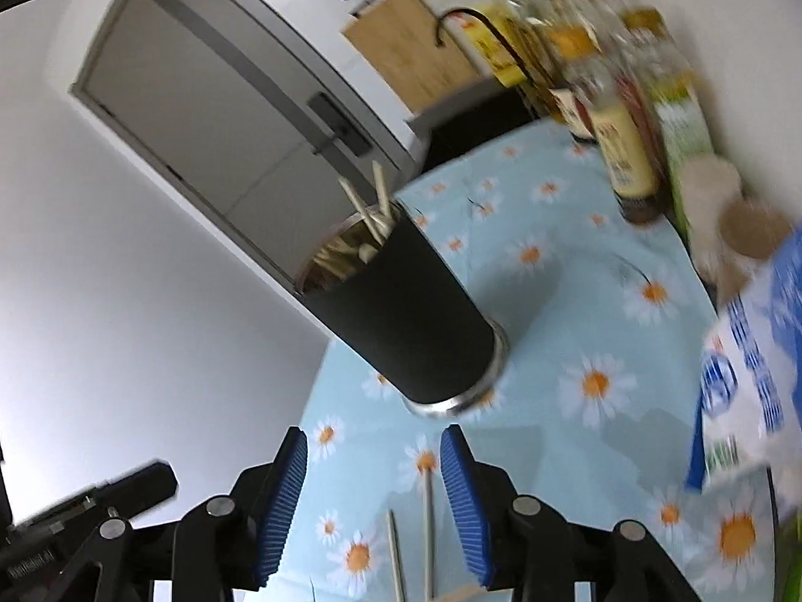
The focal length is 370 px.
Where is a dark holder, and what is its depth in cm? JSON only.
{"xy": [403, 313], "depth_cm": 25.6}
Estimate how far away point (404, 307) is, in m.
0.26
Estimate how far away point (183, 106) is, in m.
1.11
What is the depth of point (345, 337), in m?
0.29
